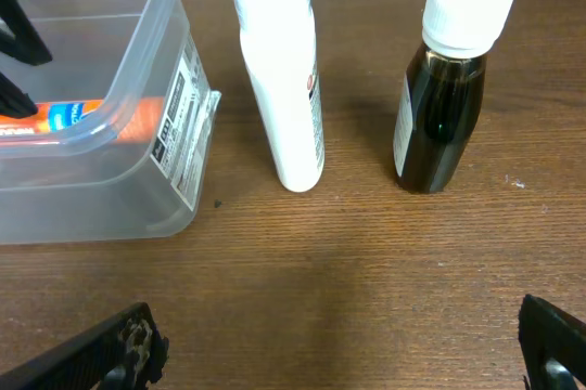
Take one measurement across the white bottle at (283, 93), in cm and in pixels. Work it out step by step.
Real size ≈ 2.8 cm
Edge pixels: (257, 97), (319, 89)
Size in pixels = √((319 - 257)² + (97 - 89)²) = 63 px
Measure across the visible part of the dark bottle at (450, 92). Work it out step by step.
Real size ≈ 3.5 cm
Edge pixels: (405, 80), (481, 101)
Size in pixels = √((481 - 405)² + (101 - 80)²) = 79 px
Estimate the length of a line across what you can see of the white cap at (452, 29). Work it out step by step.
Real size ≈ 2.8 cm
Edge pixels: (423, 29), (501, 29)
Size in pixels = 501 - 423 = 78 px
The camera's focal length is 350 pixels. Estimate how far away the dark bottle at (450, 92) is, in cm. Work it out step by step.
Depth = focal length · real size / size in pixels = 350 · 3.5 / 79 = 15.5 cm
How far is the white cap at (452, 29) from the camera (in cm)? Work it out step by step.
Depth = focal length · real size / size in pixels = 350 · 2.8 / 78 = 12.6 cm
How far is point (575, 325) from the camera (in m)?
0.07
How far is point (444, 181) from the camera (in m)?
0.20
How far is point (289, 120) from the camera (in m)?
0.16
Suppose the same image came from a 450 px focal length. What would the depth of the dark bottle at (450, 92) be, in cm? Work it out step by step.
Depth = focal length · real size / size in pixels = 450 · 3.5 / 79 = 19.9 cm
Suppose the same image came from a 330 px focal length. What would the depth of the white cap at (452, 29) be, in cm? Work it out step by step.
Depth = focal length · real size / size in pixels = 330 · 2.8 / 78 = 11.8 cm
